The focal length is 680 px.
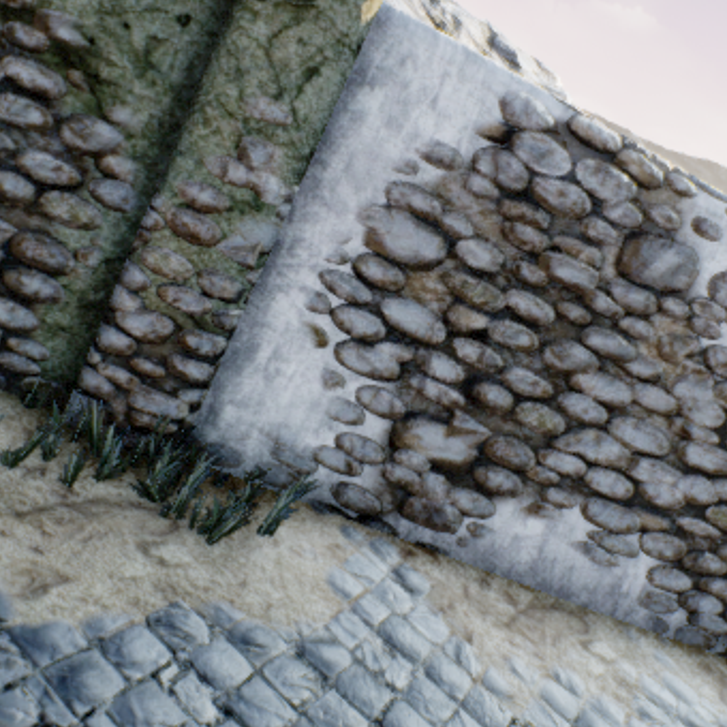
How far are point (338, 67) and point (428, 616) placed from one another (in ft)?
10.3

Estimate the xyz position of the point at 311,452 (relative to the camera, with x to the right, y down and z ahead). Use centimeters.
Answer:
(-33, 53, 452)

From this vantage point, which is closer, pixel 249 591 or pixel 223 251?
pixel 249 591

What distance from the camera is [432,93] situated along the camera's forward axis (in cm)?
378

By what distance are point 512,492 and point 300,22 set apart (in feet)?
10.6

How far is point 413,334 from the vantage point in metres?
4.29

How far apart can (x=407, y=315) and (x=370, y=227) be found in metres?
0.60

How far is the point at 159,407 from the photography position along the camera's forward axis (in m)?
4.21

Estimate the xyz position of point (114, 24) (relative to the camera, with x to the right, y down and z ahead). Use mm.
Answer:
(-1357, -1864, 3580)

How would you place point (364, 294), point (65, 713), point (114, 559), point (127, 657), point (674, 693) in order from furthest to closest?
point (674, 693) > point (364, 294) > point (114, 559) > point (127, 657) > point (65, 713)

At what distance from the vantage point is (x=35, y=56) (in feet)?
11.9

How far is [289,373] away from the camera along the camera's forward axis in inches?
170

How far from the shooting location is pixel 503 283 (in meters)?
4.20

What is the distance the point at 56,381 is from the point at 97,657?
1.89 metres

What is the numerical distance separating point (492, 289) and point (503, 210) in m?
0.50

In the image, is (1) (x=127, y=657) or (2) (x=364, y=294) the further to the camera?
(2) (x=364, y=294)

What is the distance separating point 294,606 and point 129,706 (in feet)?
3.43

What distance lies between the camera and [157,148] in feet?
12.5

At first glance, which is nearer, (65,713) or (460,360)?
(65,713)

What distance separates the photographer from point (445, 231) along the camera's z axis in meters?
4.07

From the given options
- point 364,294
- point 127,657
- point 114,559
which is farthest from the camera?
point 364,294

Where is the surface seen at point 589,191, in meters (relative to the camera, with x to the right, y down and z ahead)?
(1.39, -1.07, 4.03)

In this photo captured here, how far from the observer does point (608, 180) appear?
4.02m
